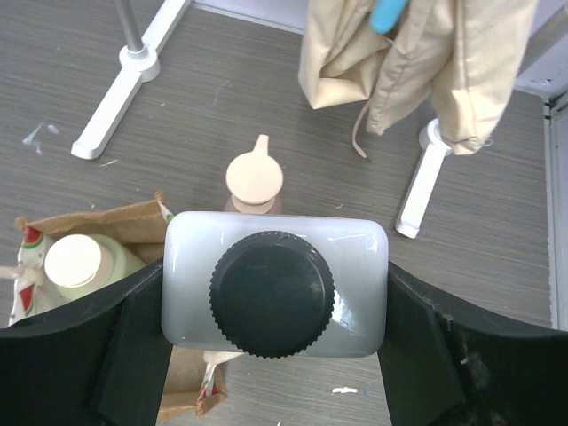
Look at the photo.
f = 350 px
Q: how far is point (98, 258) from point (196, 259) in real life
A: About 238 millimetres, straight-line.
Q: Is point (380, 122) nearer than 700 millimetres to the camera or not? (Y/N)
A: Y
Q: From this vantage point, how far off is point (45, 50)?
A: About 557 millimetres.
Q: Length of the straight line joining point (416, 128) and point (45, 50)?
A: I'd say 617 millimetres.
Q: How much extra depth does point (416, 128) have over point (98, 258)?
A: Close to 267 millimetres.
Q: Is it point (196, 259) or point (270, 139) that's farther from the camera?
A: Point (270, 139) is farther.
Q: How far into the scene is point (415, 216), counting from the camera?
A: I'd say 500 millimetres.
